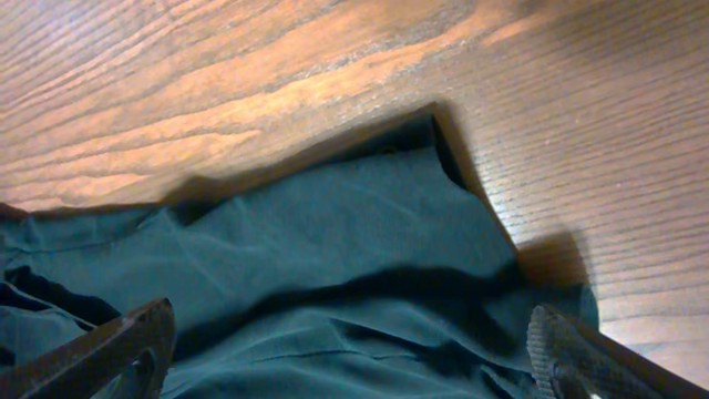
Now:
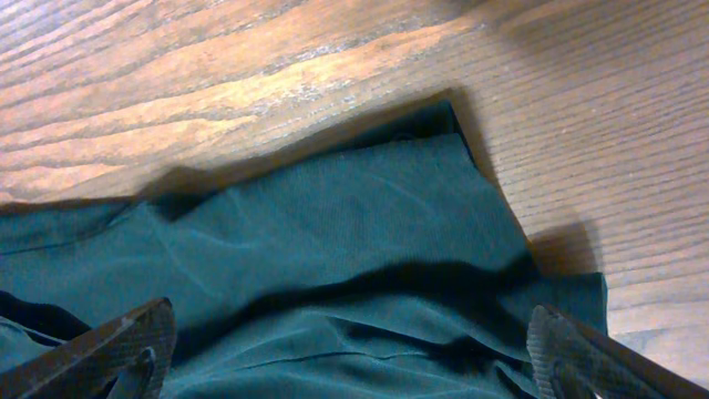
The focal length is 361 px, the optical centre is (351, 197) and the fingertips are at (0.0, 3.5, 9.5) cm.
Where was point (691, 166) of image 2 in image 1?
[682, 176]
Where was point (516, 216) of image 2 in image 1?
[504, 225]
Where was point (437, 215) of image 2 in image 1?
[424, 224]
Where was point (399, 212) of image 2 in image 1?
[388, 220]
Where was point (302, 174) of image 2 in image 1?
[297, 185]
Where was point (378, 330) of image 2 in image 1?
[372, 331]
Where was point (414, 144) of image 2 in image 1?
[394, 157]
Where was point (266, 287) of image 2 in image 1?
[271, 287]
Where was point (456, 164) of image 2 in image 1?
[435, 176]
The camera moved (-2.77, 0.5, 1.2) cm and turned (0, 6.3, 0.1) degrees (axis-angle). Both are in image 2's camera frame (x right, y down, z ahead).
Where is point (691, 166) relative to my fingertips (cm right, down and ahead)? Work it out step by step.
Same point in image 1: (682, 176)
Lens distortion: small
Without the rotation = (682, 176) rotated by (0, -6.3, -0.1) degrees = (615, 177)
Shift in x = 615 - 691 = -76 px
Pixels from centre = 615 - 351 = 264 px
Depth = (focal length × move right - pixels from centre × move ahead) / shift = (361 × (-2.77) - 264 × 1.2) / (-76) = (-999.97 - 316.8) / (-76) = -1316.77 / (-76) = 17.3 cm
Right of the camera ≈ 16.5 cm
Down from the camera ≈ -1.5 cm
Offset = (right, down, depth) - fingertips = (16.5, -1.5, 17.3) - (0.0, 3.5, 9.5) = (16.5, -5.0, 7.8) cm
Would the fingertips close on that exact spot? no
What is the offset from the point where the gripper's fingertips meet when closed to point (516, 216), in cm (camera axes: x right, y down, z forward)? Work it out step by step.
Same point in image 1: (504, 225)
Lens distortion: small
Without the rotation = (504, 225) rotated by (0, -6.3, -0.1) degrees = (459, 224)
Shift in x = 459 - 516 = -57 px
Pixels from centre = 459 - 351 = 108 px
Depth = (focal length × move right - pixels from centre × move ahead) / shift = (361 × (-2.77) - 108 × 1.2) / (-57) = (-999.97 - 129.6) / (-57) = -1129.57 / (-57) = 19.8 cm
Right of the camera = (x - centre x) × depth / focal length = (516 - 351) × 19.8 / 361 = 9.0 cm
Down from the camera = (y - centre y) × depth / focal length = (216 - 197) × 19.8 / 361 = 1.0 cm
Offset = (right, down, depth) - fingertips = (9.0, 1.0, 19.8) - (0.0, 3.5, 9.5) = (9.0, -2.5, 10.3) cm
Would the fingertips close on that exact spot? no
